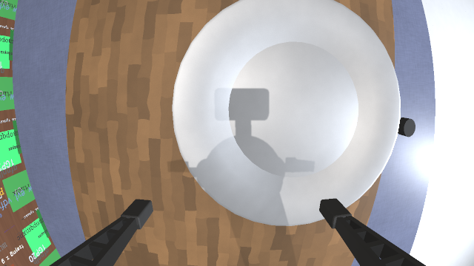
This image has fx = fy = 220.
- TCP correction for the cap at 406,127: Right by 21.1 cm, up by 3.1 cm.
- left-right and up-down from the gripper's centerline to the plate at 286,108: Right by 5.2 cm, up by 4.8 cm.
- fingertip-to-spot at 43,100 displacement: Left by 26.4 cm, up by 6.7 cm, forward by 11.7 cm.
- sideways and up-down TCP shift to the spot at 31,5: Left by 31.6 cm, up by 22.3 cm.
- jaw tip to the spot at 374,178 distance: 19.5 cm.
